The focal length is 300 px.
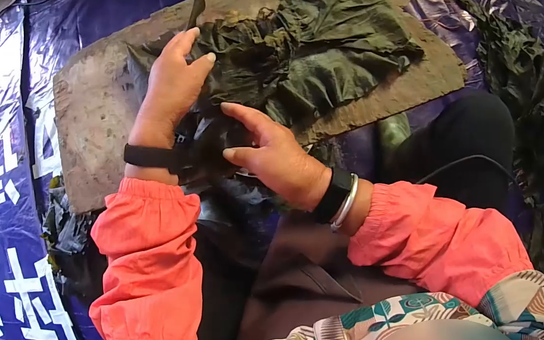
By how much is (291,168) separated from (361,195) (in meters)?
0.08

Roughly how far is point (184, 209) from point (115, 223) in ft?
0.25

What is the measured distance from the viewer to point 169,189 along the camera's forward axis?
30.9 centimetres

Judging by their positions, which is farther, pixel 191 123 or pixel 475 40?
pixel 475 40

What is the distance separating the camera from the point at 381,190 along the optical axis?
12.41 inches

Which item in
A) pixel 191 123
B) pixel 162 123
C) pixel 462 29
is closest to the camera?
pixel 162 123

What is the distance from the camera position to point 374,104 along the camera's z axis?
41.2 centimetres

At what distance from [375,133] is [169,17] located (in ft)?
1.97

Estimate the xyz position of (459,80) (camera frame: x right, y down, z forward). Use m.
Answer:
(0.317, -0.134, 0.411)

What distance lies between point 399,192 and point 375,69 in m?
0.20

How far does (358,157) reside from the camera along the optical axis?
2.630 ft

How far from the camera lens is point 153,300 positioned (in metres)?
0.25

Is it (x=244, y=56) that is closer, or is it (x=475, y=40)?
(x=244, y=56)

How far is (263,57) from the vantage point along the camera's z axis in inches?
16.21

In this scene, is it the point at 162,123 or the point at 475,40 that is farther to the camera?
the point at 475,40

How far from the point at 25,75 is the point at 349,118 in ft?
4.15

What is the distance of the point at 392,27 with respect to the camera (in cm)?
40.5

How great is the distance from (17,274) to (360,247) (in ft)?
4.20

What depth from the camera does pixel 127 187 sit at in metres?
0.29

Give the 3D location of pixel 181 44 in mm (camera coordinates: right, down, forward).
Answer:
(-108, -154, 332)

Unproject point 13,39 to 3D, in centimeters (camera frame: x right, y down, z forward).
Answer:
(-118.2, -58.6, 90.1)

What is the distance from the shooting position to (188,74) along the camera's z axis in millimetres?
312

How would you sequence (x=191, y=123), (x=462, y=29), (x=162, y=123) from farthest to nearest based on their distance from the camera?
(x=462, y=29) → (x=191, y=123) → (x=162, y=123)
